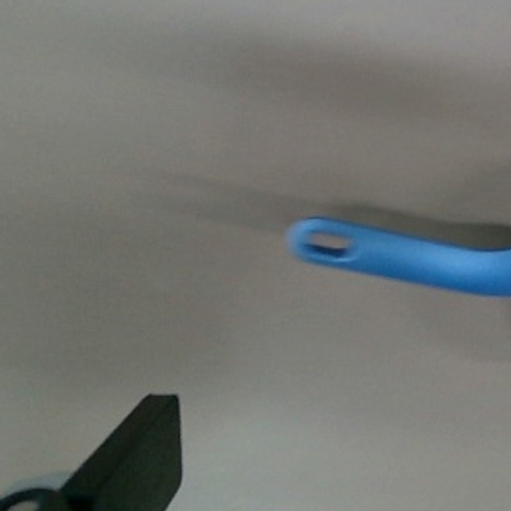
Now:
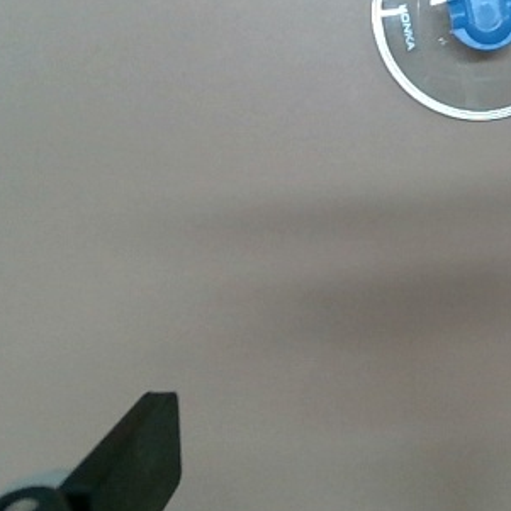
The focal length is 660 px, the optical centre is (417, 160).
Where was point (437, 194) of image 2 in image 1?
[42, 112]
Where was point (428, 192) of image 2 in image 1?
[31, 108]
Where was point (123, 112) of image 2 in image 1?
out of view
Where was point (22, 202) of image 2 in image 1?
out of view
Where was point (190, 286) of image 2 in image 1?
out of view
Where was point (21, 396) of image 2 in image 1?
out of view
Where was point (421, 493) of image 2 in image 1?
out of view
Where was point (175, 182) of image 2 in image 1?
out of view
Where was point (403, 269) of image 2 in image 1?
out of view
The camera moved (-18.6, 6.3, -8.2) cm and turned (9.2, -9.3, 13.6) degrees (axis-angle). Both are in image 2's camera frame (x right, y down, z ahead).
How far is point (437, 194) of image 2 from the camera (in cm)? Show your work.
Match in image 1: (42, 112)
Lens distortion: small
Corrected for the turn = (42, 112) rotated by (-9.2, 9.3, -13.6) degrees = (180, 289)
Parallax in x = 180 − 437 = -257 px
Pixels from centre = 180 − 417 = -237 px
Depth = (focal length × move right − pixels from centre × move ahead) / parallax = (660 × (-18.6) − (-237) × (-8.2)) / (-257) = (-12276 − 1943.4) / (-257) = -14219.4 / (-257) = 55.3 cm
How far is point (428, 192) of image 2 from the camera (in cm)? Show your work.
Match in image 1: (31, 108)
Lens distortion: small
Corrected for the turn = (31, 108) rotated by (-9.2, 9.3, -13.6) degrees = (170, 288)
Parallax in x = 170 − 428 = -258 px
Pixels from centre = 170 − 417 = -247 px
Depth = (focal length × move right − pixels from centre × move ahead) / parallax = (660 × (-18.6) − (-247) × (-8.2)) / (-258) = (-12276 − 2025.4) / (-258) = -14301.4 / (-258) = 55.4 cm
